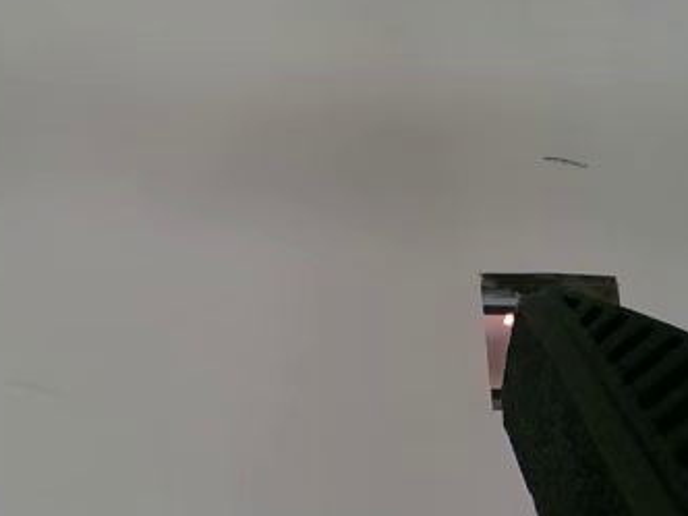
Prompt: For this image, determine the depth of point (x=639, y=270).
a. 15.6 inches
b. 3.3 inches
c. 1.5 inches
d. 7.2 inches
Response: a

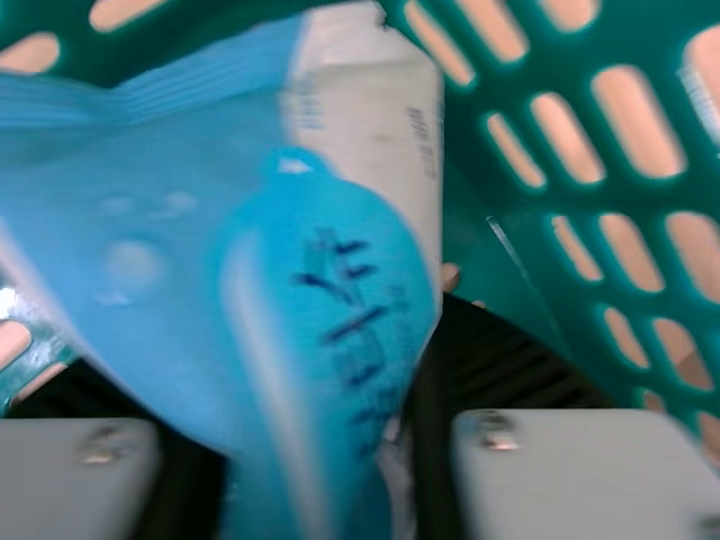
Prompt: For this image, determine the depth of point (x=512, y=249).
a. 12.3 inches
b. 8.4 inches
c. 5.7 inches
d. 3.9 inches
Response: c

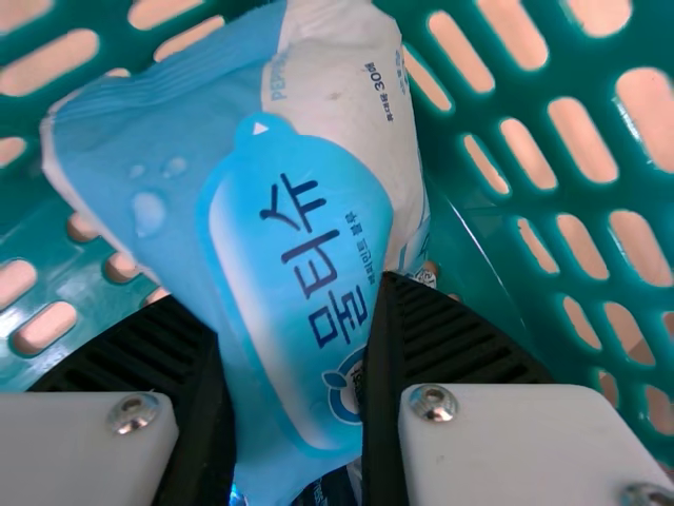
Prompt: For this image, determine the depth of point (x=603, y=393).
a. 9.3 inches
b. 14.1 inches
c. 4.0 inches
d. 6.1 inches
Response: d

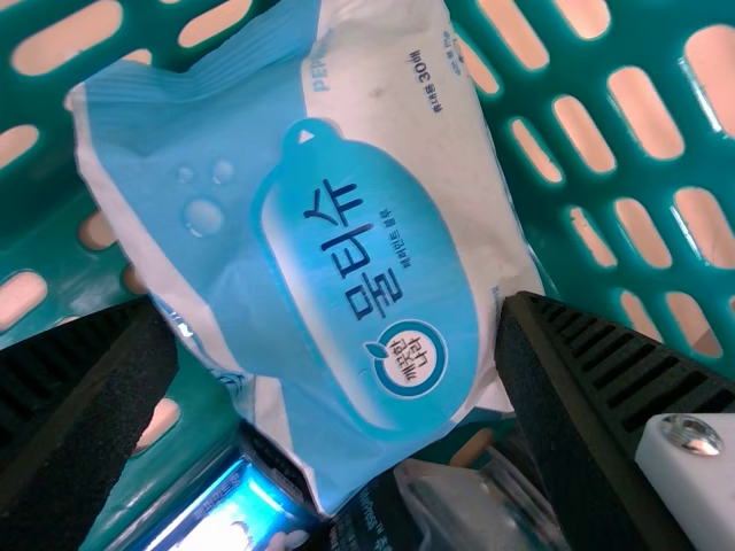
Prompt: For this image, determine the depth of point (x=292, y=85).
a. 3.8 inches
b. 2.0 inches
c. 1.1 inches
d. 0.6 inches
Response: a

